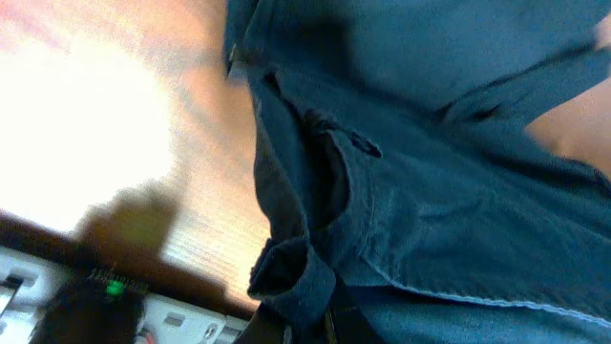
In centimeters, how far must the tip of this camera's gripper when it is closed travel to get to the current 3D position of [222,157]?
19.7

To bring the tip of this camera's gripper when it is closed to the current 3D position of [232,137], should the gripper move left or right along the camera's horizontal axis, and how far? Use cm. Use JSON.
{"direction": "left", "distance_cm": 6.5}

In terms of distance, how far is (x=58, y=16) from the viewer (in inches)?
8.14

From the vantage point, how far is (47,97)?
0.21 meters

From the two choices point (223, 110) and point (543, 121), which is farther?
point (543, 121)

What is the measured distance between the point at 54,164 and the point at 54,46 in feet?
0.27

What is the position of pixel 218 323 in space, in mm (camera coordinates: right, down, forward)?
(-79, 133, 272)

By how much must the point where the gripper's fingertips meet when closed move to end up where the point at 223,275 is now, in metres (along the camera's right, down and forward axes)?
(-0.080, 0.066, 0.205)

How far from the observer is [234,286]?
307 mm

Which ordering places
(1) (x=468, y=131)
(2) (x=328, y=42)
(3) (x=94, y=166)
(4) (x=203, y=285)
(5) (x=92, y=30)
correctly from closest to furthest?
(5) (x=92, y=30) < (3) (x=94, y=166) < (2) (x=328, y=42) < (4) (x=203, y=285) < (1) (x=468, y=131)

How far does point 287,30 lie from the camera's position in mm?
253

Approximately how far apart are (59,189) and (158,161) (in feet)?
0.23

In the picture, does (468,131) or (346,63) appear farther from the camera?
(468,131)

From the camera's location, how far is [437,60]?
0.32 m

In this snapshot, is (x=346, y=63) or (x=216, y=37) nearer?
(x=216, y=37)

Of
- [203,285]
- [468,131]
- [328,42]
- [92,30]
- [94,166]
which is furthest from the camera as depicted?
[468,131]

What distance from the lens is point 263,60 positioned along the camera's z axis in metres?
0.25

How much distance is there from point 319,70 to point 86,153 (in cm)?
19.5

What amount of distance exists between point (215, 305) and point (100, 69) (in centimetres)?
22.9

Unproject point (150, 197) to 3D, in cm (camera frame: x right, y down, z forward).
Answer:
(-13.1, 2.0, 25.7)

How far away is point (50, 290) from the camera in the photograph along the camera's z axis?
0.22 m

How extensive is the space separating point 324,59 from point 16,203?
10.22 inches

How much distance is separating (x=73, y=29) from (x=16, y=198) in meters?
0.13

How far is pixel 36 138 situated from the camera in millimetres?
218

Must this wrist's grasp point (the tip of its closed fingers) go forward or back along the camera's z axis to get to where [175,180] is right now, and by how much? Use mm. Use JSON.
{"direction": "forward", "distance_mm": 166}

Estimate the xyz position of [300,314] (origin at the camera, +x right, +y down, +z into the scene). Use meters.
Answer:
(-0.002, 0.032, 0.070)

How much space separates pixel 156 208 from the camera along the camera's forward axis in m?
0.26
